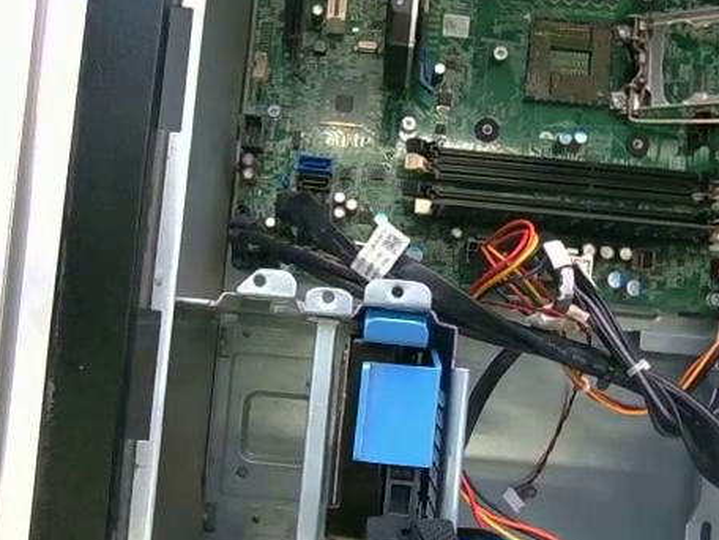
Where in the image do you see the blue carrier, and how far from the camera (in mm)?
(396, 412), 162 mm

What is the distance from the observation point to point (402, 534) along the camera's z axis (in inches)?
6.05

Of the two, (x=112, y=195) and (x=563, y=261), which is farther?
(x=563, y=261)

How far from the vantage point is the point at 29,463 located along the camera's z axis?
0.318 m

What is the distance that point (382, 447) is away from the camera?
0.161 metres

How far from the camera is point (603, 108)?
31.3 centimetres

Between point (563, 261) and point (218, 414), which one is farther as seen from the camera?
point (218, 414)

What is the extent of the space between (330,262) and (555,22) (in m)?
0.177

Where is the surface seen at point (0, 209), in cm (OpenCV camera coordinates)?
(-18.8, -3.2, 32.9)

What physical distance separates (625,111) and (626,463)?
0.177 metres

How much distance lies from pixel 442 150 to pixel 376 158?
0.107 ft

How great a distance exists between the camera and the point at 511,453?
12.35 inches

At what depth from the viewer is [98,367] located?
0.146 meters

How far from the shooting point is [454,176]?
30.2 cm

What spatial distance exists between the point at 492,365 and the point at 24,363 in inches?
9.37

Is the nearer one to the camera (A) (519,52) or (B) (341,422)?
(B) (341,422)

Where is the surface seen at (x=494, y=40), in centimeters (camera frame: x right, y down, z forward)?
(6.7, -11.4, 31.7)

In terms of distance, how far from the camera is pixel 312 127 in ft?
1.025
